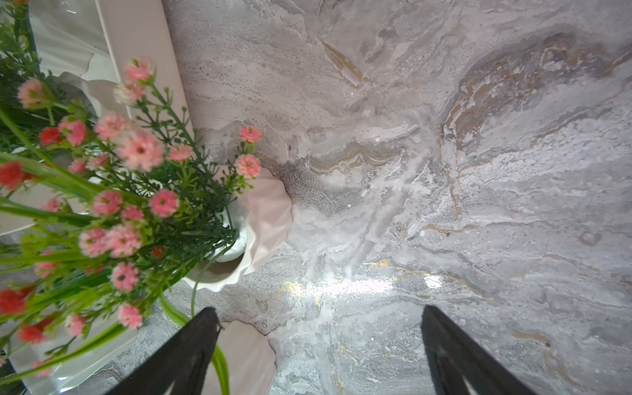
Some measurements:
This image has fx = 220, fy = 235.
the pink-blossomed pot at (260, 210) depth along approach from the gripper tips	0.080 meters
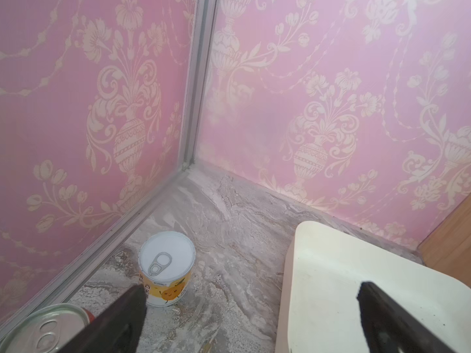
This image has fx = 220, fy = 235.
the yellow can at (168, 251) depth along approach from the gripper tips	0.165 meters
